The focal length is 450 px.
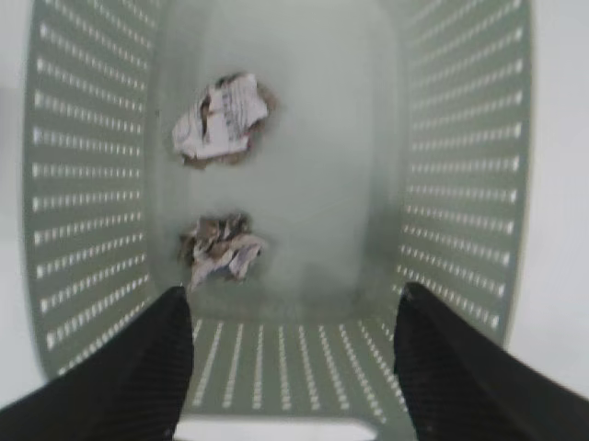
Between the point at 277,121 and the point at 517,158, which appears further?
the point at 277,121

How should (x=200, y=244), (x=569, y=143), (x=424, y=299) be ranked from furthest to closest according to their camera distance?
(x=569, y=143) > (x=200, y=244) > (x=424, y=299)

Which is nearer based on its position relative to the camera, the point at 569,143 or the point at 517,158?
the point at 517,158

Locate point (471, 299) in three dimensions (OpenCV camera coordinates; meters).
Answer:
(0.065, 0.036, 0.168)

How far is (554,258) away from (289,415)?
0.168 meters

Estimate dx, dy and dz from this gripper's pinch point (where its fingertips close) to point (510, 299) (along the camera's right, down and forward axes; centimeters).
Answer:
(7.1, 0.6, 2.7)

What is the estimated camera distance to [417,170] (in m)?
0.221

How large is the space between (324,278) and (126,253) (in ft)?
0.320

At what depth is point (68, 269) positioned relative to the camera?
0.158m

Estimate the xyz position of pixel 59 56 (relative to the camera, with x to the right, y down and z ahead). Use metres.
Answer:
(-0.079, -0.049, 0.152)

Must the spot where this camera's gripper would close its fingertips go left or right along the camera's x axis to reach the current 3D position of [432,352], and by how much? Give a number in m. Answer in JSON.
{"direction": "right", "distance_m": 0.029}

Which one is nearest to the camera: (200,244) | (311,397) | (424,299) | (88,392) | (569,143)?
(88,392)

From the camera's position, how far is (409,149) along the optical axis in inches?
8.94

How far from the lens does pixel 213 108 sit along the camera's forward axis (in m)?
0.197

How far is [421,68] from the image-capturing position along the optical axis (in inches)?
8.63

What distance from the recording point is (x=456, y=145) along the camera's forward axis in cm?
19.1

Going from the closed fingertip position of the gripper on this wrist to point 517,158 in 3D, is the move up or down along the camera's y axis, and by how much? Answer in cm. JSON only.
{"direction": "up", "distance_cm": 4.0}

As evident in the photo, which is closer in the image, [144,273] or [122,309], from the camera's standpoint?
[122,309]

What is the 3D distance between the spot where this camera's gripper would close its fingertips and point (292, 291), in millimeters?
115

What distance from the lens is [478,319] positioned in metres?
0.162

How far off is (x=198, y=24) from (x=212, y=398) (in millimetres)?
173

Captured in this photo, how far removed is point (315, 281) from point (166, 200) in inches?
3.40

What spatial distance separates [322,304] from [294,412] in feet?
0.246

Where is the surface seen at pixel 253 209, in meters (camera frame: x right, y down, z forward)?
(-0.022, 0.003, 0.230)

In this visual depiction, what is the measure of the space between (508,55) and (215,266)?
0.150 m

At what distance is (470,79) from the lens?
0.183 m

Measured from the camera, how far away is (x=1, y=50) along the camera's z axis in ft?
0.732
